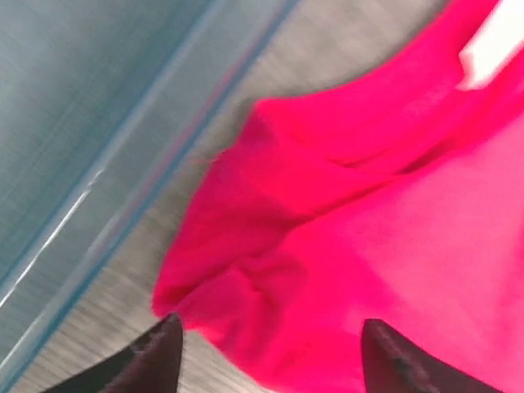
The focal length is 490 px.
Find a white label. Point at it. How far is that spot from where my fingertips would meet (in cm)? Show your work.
Where the fingertips would meet: at (275, 329), depth ~ 14.9 cm
White label: at (512, 22), depth ~ 16.4 cm
Ahead = object depth - fingertip depth = 16.4 - 14.9 = 1.5 cm
Right of the fingertips ~ 8.0 cm
Down from the fingertips ~ -10.3 cm
Distance = sqrt(ahead**2 + right**2 + down**2) = sqrt(1.5**2 + 8.0**2 + (-10.3)**2) = 13.1 cm
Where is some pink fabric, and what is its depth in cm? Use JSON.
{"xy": [498, 220], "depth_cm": 20.4}
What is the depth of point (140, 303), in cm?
17.3
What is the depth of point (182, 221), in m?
0.171
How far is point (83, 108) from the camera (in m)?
0.155
